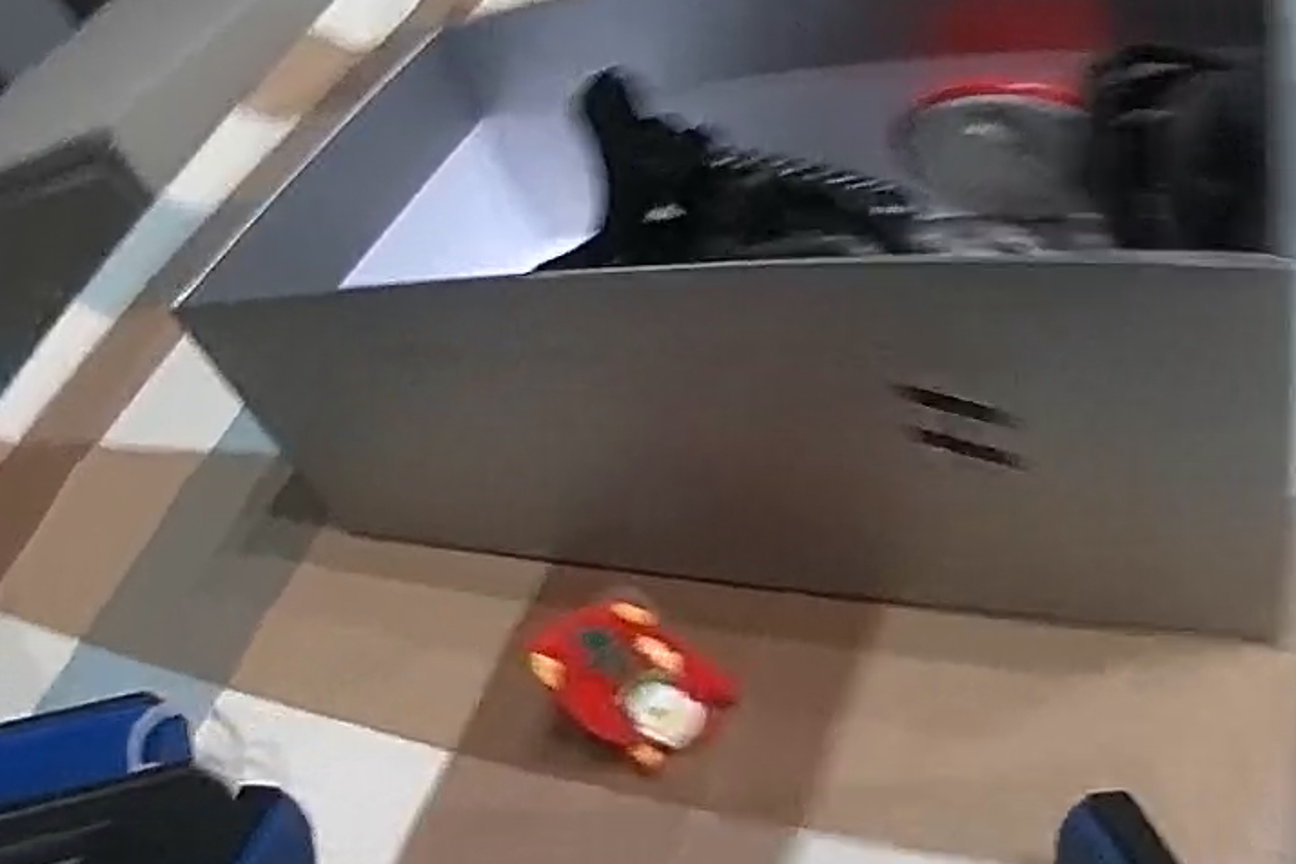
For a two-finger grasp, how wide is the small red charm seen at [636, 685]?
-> 19 mm
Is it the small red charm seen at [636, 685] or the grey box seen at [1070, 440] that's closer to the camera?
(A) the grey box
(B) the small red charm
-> A
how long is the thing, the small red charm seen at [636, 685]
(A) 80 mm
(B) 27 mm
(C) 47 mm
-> B
